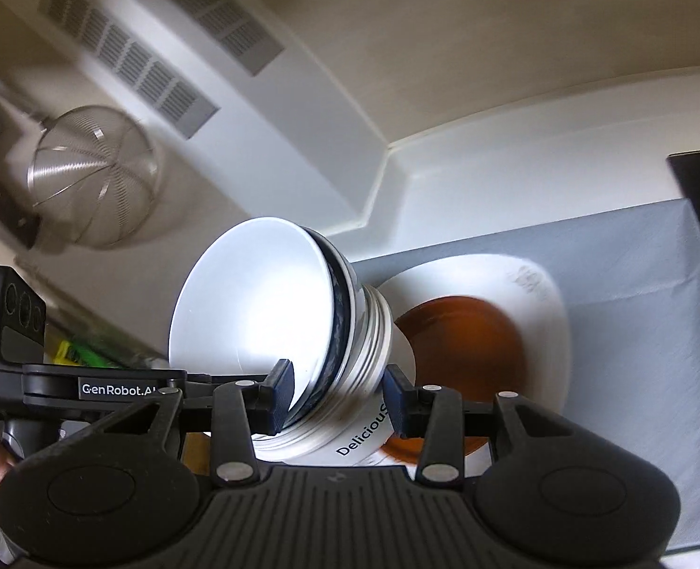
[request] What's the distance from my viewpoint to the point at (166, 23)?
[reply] 23.5 centimeters.
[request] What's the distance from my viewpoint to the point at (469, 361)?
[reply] 27.2 centimeters.
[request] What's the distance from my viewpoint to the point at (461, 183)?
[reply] 42.3 centimeters.
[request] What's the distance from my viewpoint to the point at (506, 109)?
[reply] 36.3 centimeters.
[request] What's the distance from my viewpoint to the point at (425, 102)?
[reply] 40.2 centimeters.
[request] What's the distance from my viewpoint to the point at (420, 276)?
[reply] 33.5 centimeters.
